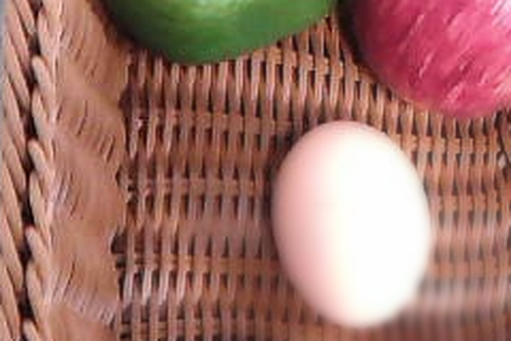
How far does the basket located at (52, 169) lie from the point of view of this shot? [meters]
0.222

